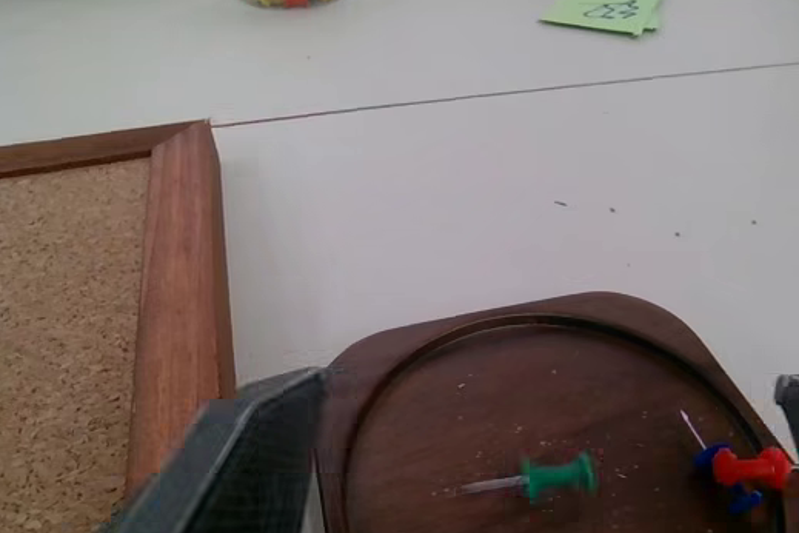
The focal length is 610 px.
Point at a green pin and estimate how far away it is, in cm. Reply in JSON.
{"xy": [539, 479], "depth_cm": 12.7}
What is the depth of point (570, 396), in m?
0.144
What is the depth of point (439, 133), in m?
0.245
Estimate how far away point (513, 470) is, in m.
0.129
